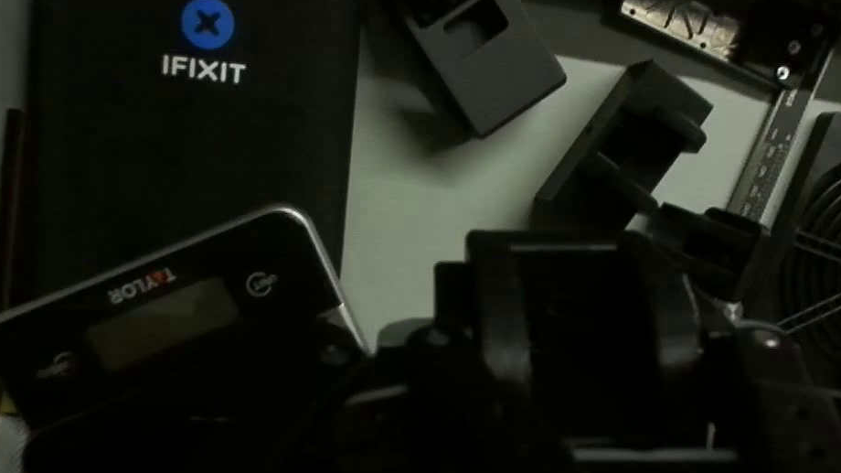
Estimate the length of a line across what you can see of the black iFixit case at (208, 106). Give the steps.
Real size ≈ 13.6 cm
Edge pixels: (29, 95), (352, 116)
Apparent size = √((352 - 29)² + (116 - 95)²) = 324 px
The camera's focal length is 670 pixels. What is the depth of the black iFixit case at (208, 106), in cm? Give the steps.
Distance from the camera = focal length × real size / apparent size = 670 × 13.6 / 324 = 28.1 cm
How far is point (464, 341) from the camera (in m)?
0.127
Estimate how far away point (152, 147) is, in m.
0.288
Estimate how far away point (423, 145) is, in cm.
32.1
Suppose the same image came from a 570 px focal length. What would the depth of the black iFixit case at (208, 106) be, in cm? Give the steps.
Distance from the camera = focal length × real size / apparent size = 570 × 13.6 / 324 = 23.9 cm
